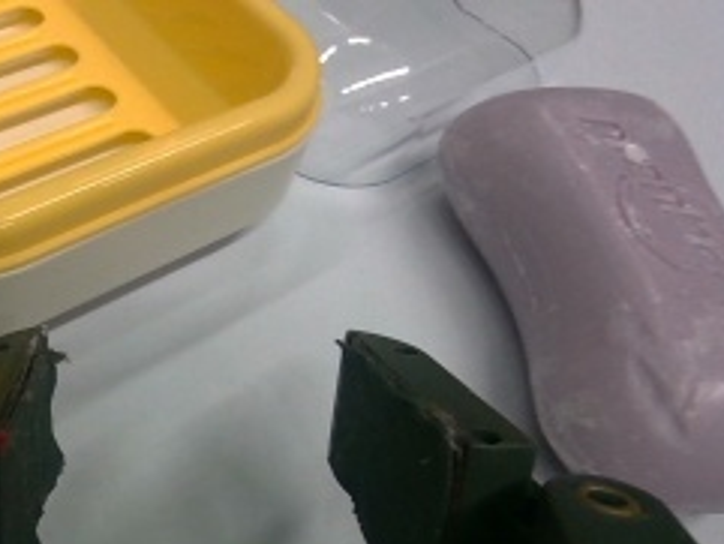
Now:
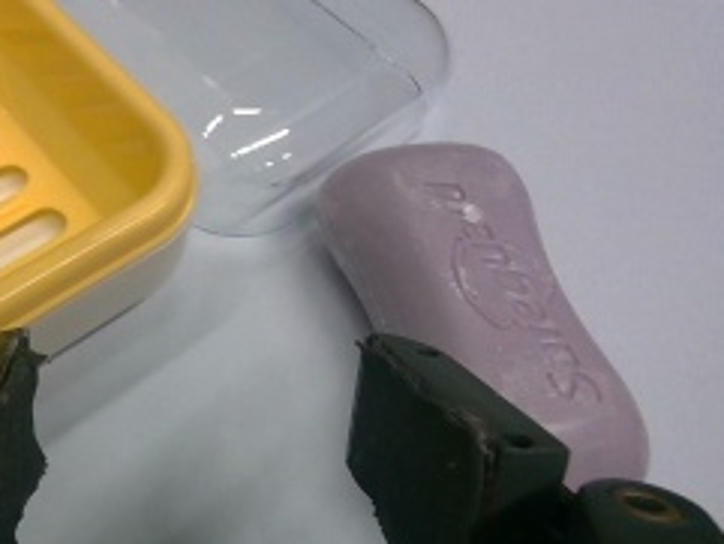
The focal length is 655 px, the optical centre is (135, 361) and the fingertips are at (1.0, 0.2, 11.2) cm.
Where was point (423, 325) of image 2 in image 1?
[581, 266]
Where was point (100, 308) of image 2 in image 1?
[186, 235]
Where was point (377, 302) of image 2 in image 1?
[514, 248]
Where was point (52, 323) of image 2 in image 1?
[127, 239]
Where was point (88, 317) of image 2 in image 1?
[172, 243]
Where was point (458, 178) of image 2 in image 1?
[615, 117]
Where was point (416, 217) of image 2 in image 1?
[570, 152]
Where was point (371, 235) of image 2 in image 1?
[513, 173]
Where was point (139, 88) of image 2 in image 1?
out of view
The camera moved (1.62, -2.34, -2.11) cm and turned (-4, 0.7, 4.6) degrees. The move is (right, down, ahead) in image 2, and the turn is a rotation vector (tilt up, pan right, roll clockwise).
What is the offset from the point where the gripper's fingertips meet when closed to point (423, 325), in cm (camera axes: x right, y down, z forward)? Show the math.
Match in image 1: (581, 266)
Lens distortion: small
With the camera's turn undone = (581, 266) rotated by (4, -0.7, -4.6) degrees = (565, 184)
Parallax in x = 565 - 423 = 142 px
Pixels from centre = 565 - 135 = 430 px
Depth = (focal length × move right - pixels from centre × move ahead) / parallax = (655 × 1.62 - 430 × (-2.11)) / 142 = (1061.1 - (-907.3)) / 142 = 1968.4 / 142 = 13.9 cm
Right of the camera = (x - centre x) × depth / focal length = (423 - 135) × 13.9 / 655 = 6.1 cm
Down from the camera = (y - centre y) × depth / focal length = (325 - 361) × 13.9 / 655 = -0.8 cm
Offset = (right, down, depth) - fingertips = (6.1, -0.8, 13.9) - (1.0, 0.2, 11.2) = (5.1, -1.0, 2.7) cm
Would closing now pinch that exact spot? no
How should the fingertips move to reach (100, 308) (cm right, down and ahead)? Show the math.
Match in image 1: (186, 235)
Lens distortion: small
With the camera's turn undone = (186, 235) rotated by (4, -0.7, -4.6) degrees = (166, 184)
Parallax in y = 184 - 308 = -124 px
Pixels from centre = 184 - 361 = -177 px
Depth = (focal length × move down - pixels from centre × move ahead) / parallax = (655 × (-2.34) - (-177) × (-2.11)) / (-124) = (-1532.7 - 373.47) / (-124) = -1906.17 / (-124) = 15.4 cm
Right of the camera = (x - centre x) × depth / focal length = (100 - 135) × 15.4 / 655 = -0.8 cm
Down from the camera = (y - centre y) × depth / focal length = (308 - 361) × 15.4 / 655 = -1.2 cm
Offset = (right, down, depth) - fingertips = (-0.8, -1.2, 15.4) - (1.0, 0.2, 11.2) = (-1.8, -1.4, 4.2) cm
Would closing now pinch that exact spot? no
